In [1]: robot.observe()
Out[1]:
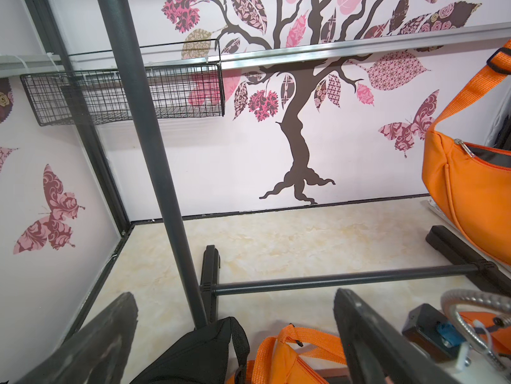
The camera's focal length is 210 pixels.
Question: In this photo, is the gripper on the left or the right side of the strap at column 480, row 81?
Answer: Left

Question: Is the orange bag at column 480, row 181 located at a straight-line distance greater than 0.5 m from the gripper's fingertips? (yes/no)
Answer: No

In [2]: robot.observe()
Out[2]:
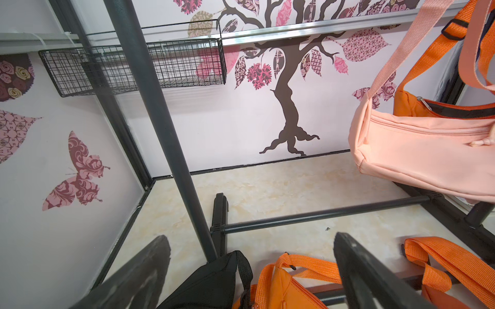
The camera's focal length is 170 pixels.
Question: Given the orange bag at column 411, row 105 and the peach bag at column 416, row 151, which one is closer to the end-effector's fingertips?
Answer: The peach bag

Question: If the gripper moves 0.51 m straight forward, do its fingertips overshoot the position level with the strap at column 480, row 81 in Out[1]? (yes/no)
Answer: Yes

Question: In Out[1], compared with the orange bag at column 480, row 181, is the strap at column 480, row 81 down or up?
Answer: Up

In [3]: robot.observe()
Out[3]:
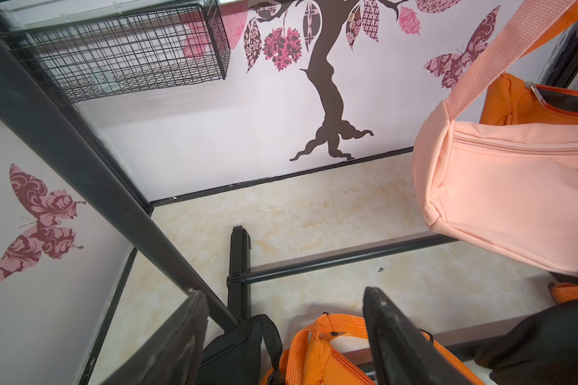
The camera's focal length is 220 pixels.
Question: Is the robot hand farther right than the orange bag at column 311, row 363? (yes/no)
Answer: No

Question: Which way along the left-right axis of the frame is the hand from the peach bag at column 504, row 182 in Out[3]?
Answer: Left

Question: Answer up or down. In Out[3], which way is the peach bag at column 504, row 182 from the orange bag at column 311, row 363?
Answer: Up

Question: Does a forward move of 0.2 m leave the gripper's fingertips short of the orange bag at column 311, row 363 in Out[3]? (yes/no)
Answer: No

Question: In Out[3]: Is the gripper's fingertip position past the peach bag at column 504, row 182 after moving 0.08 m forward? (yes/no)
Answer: No

